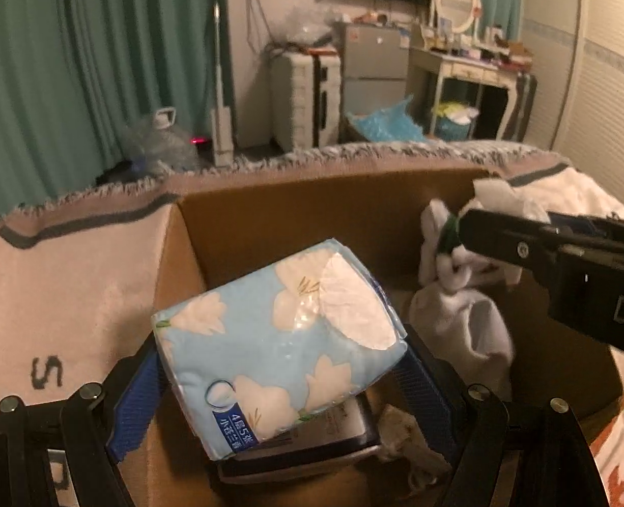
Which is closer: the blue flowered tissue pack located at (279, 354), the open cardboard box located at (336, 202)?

The blue flowered tissue pack is closer to the camera.

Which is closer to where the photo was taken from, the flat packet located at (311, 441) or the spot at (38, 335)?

Closer: the flat packet located at (311, 441)

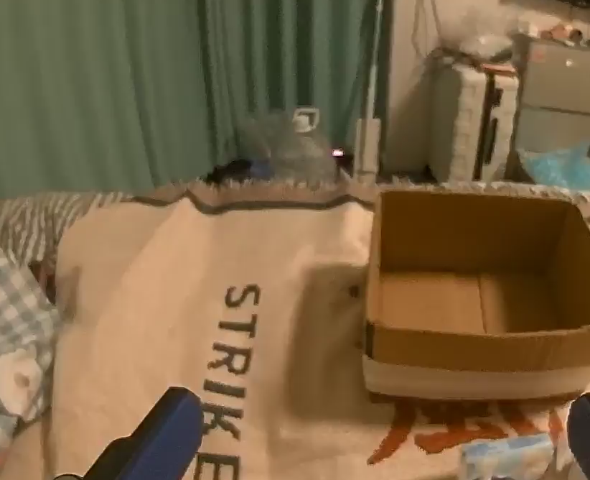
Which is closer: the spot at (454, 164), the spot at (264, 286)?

The spot at (264, 286) is closer to the camera.

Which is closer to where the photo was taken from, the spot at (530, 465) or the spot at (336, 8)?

Closer: the spot at (530, 465)

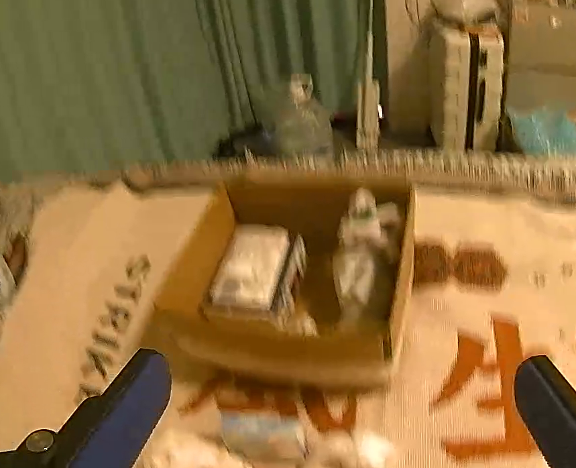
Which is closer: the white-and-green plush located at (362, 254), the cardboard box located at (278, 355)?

The cardboard box is closer to the camera.

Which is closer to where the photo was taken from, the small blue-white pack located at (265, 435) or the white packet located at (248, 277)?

Closer: the small blue-white pack

